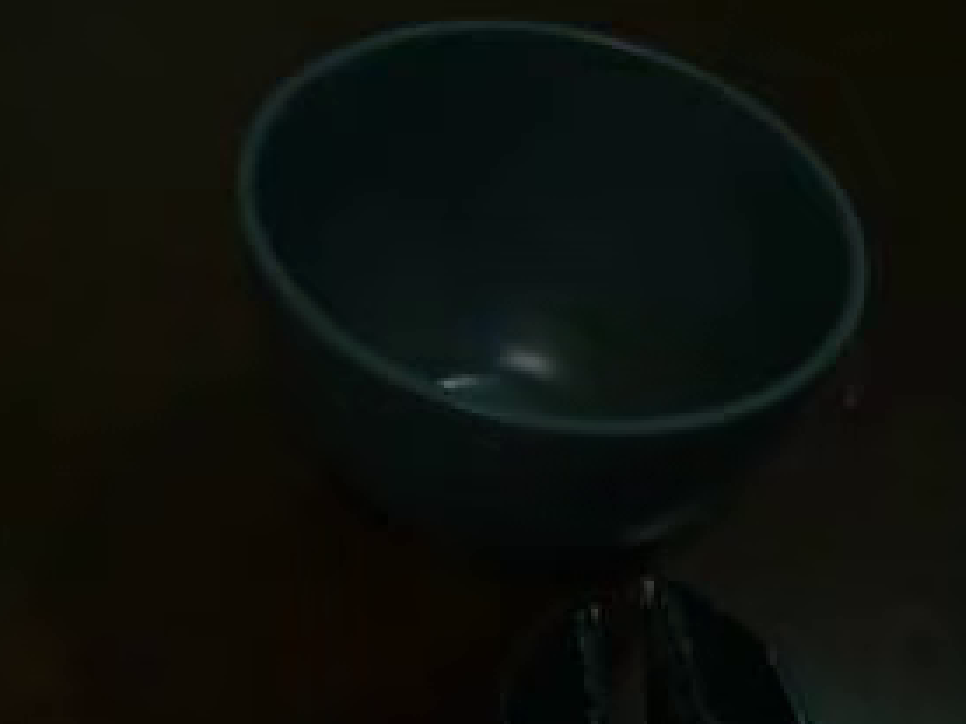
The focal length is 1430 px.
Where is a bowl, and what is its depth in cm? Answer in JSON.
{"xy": [558, 274], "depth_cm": 29.2}
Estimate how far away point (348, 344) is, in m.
0.214
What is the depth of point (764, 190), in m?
0.275
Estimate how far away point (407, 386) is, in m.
0.211
